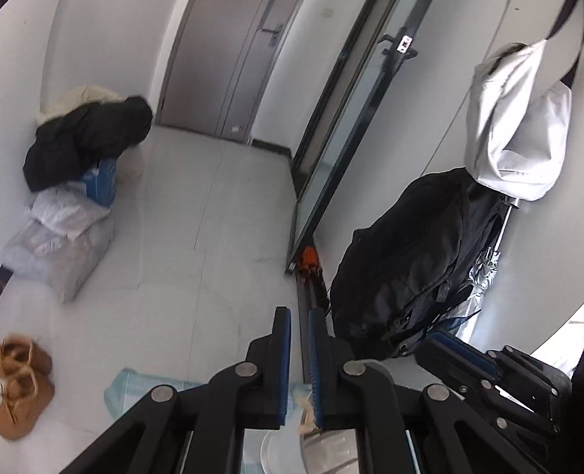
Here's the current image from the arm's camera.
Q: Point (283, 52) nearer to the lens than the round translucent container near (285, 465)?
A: No.
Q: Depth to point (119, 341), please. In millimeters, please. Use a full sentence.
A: The distance from the camera to point (119, 341) is 653 millimeters.
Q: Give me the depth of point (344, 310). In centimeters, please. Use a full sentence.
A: The camera sees point (344, 310) at a depth of 57.9 centimeters.
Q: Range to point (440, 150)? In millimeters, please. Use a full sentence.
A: The distance between the lens and point (440, 150) is 615 millimeters.
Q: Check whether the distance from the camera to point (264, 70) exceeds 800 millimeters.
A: Yes.
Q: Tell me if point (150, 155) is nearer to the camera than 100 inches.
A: Yes.
